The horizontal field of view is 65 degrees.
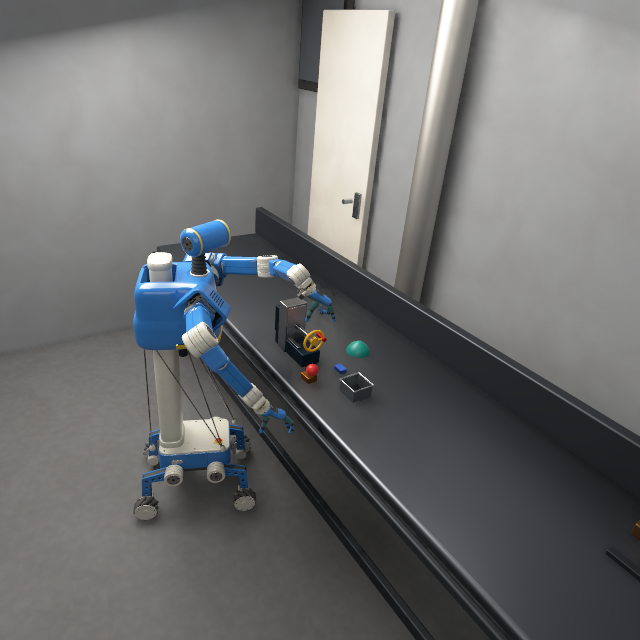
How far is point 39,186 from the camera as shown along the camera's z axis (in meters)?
3.313

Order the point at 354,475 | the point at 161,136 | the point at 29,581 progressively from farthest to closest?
the point at 161,136 → the point at 29,581 → the point at 354,475

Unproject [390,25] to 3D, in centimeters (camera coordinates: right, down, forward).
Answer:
(42.1, -175.8, 299.6)

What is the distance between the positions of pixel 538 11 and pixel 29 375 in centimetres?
370.8

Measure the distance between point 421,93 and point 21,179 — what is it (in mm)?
2578

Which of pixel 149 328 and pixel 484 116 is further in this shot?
pixel 484 116

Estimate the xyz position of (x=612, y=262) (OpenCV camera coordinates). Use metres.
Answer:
(1.311, -0.258, 2.250)

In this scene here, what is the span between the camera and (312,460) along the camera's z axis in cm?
299.4

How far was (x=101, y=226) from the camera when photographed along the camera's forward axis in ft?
11.953

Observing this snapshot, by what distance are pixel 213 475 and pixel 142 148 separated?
7.771 feet

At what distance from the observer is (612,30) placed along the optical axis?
81.02 inches

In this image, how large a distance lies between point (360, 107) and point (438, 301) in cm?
138.5

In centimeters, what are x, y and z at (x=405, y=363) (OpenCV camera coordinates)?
(41.6, 21.1, 244.0)

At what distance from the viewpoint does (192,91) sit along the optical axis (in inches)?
140.74

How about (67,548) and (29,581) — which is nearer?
(29,581)

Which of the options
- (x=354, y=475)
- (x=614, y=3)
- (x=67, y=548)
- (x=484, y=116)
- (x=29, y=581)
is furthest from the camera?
(x=484, y=116)

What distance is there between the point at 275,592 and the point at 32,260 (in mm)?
2727

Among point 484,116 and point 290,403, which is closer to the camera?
point 290,403

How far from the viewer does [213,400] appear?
3.410 meters

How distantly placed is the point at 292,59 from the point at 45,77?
1752 mm

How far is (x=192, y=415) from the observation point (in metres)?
3.259

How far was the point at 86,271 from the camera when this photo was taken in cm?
372.7

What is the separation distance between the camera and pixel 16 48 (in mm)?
2934
